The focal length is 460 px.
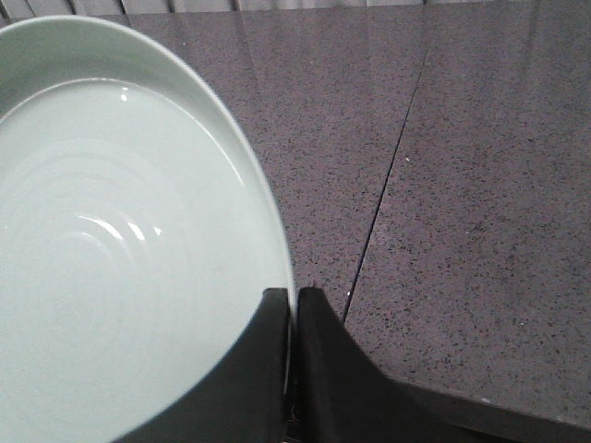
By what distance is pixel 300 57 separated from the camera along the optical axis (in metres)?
0.664

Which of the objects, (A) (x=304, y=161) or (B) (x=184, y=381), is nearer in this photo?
(B) (x=184, y=381)

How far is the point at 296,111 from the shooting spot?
21.79 inches

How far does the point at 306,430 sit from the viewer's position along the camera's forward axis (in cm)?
8.4

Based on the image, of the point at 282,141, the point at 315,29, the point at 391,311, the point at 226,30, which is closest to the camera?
the point at 391,311

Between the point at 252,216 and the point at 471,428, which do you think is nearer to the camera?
the point at 252,216

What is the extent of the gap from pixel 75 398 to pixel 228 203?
0.264 feet

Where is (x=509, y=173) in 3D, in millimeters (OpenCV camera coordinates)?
(192, -29, 416)

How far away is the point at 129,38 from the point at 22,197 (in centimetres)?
7.1

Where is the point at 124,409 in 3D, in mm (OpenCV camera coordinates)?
(-55, 64, 145)

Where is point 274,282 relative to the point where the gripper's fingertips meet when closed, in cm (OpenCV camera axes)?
(-0.7, -0.6, 2.4)

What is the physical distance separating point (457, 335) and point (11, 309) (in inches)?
10.24

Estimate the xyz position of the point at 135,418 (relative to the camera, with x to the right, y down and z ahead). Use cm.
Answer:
(-5.1, 6.7, 14.3)

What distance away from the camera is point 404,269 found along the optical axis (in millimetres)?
355

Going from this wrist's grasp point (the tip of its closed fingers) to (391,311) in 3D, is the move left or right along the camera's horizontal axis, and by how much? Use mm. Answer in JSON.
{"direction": "right", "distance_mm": 68}

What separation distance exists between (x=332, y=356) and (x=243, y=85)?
582mm

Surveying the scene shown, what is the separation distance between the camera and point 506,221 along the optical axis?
374 mm

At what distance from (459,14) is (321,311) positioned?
70.7cm

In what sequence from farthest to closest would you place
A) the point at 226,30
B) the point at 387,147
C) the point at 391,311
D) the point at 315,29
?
the point at 226,30, the point at 315,29, the point at 387,147, the point at 391,311

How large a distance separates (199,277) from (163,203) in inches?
1.11

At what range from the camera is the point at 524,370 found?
284 millimetres

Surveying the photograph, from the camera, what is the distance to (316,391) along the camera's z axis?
2.85 inches

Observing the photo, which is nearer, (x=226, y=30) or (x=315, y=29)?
(x=315, y=29)

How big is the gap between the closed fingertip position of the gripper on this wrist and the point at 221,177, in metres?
0.057

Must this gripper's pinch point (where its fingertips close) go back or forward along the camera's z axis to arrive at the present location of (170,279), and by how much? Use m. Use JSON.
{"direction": "forward", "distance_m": 0.029}

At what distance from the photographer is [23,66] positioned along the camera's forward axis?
0.160 meters

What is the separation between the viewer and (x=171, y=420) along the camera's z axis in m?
0.062
